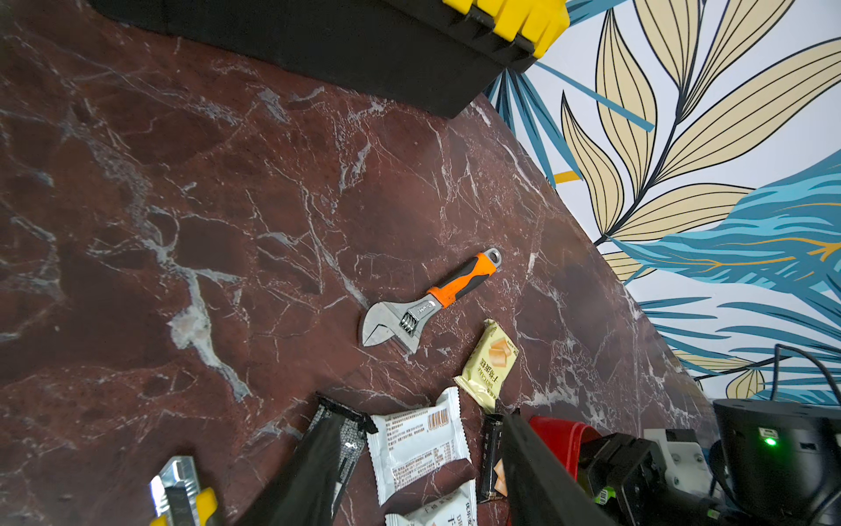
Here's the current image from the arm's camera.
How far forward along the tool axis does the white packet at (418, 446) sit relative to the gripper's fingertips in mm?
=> 87 mm.
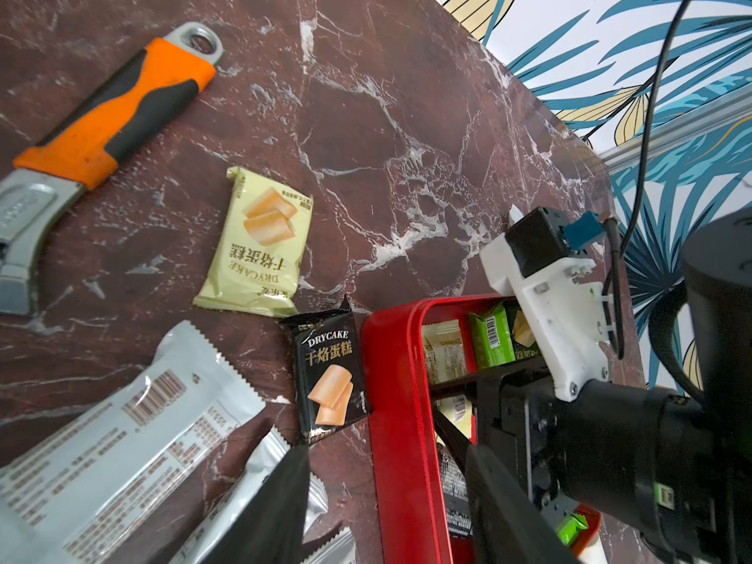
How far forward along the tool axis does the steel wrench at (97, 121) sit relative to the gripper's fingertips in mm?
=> 97 mm.
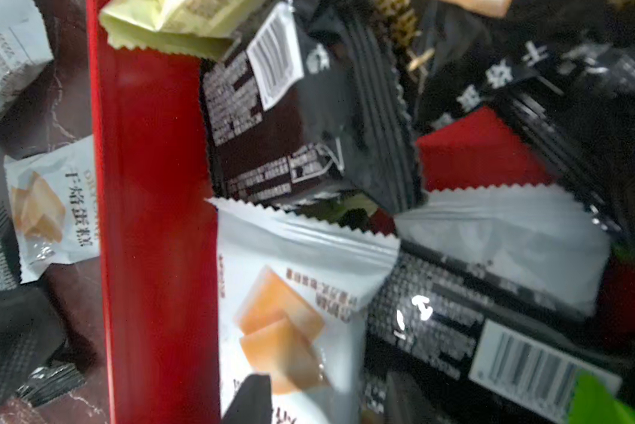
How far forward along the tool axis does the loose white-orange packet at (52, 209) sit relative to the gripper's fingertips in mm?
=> 77 mm.
